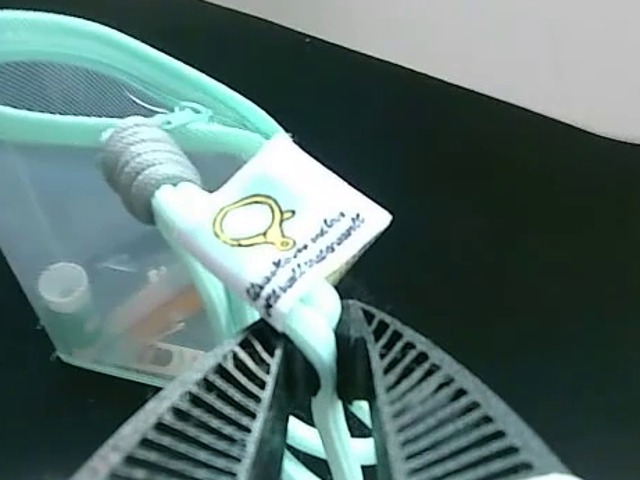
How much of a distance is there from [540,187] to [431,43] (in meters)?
0.139

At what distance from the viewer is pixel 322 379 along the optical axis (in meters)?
0.130

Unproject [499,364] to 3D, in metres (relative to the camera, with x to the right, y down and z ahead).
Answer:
(0.110, 0.076, 0.378)

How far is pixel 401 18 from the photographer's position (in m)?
0.465

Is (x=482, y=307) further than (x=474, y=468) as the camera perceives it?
Yes

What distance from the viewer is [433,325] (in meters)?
0.390

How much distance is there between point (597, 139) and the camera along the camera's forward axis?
18.43 inches

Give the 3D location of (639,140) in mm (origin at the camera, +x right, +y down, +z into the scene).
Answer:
(245, -76, 461)

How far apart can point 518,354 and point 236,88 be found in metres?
0.283

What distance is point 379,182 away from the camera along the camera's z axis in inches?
17.47

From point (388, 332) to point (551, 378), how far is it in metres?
0.289

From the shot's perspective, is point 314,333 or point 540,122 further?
point 540,122

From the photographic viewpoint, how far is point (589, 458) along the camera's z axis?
0.352 metres

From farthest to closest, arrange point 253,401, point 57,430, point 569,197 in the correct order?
point 569,197 > point 57,430 > point 253,401

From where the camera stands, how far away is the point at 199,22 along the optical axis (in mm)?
514

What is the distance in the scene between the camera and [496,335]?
15.27 inches

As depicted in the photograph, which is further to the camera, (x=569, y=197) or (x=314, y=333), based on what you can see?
(x=569, y=197)

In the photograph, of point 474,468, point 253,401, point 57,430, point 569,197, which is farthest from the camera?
point 569,197

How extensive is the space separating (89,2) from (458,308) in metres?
0.382

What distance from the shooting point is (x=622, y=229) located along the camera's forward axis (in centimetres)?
43.0

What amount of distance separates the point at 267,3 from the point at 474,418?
0.469 m

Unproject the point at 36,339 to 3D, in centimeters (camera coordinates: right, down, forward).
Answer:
(-16.0, 5.6, 37.5)

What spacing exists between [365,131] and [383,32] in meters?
0.083
